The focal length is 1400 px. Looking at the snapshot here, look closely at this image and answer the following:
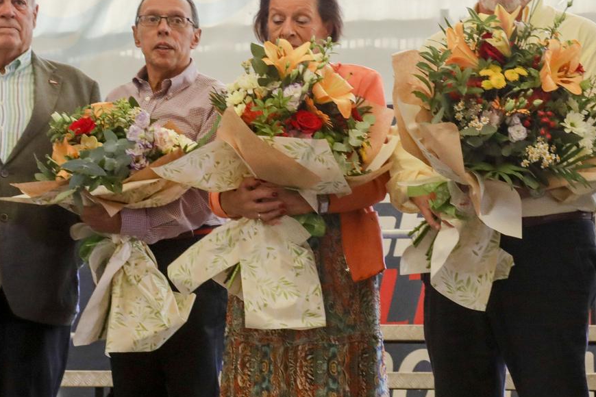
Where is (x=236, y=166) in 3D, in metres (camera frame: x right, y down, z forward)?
(-0.14, -0.07, 3.27)

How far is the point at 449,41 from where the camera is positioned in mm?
3050

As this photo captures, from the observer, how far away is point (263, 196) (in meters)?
3.24

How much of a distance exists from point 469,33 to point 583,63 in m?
0.32

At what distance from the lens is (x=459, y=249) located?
10.1 feet

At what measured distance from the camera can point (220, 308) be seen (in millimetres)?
3658

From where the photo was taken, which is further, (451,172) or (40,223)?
(40,223)

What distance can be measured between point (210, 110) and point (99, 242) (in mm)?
453

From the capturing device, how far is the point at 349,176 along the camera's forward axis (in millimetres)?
3199

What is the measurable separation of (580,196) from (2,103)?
5.30 feet

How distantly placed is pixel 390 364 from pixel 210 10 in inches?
75.5

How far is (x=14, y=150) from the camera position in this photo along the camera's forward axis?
12.2ft

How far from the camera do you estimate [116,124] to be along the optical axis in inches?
139

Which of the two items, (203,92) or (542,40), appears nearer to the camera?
(542,40)

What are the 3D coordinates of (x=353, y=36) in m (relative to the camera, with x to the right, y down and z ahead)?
(0.26, -0.76, 6.57)

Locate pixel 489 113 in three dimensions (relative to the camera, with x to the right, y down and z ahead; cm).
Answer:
(40, -18, 296)

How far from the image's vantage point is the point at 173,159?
11.2 feet

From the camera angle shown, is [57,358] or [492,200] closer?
[492,200]

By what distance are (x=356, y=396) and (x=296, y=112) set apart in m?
0.70

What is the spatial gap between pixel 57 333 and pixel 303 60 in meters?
1.08

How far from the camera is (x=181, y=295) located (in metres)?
3.52
